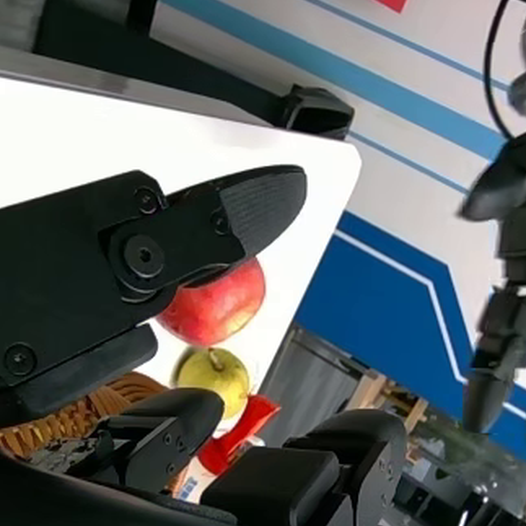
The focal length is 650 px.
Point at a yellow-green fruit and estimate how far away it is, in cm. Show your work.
Location: (217, 370)
Edges: (188, 357), (246, 399)
Size in pixels = √((246 − 188)² + (399 − 357)²) = 72 px
True size ≈ 6.2 cm
Depth = focal length × true size ÷ size in pixels = 650 × 6.2 ÷ 72 = 56.0 cm
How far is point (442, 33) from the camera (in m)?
0.907
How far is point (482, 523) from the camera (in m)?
4.249
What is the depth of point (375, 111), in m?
1.004
